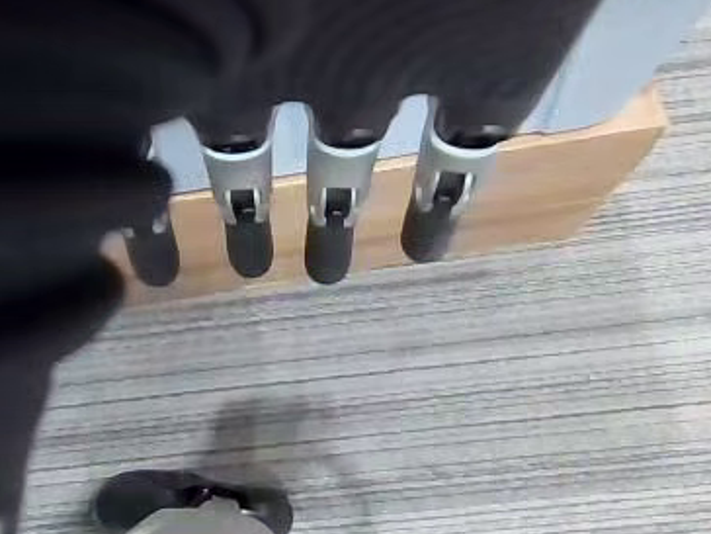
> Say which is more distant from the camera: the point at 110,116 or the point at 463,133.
the point at 463,133
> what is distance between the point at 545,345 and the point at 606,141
approx. 21.4 cm
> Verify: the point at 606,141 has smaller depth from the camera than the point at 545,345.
yes
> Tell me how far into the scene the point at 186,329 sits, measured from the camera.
approx. 62.2 cm
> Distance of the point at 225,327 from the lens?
approx. 62.9 cm
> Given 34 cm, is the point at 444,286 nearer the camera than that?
no
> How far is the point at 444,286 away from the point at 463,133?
approx. 54.8 cm
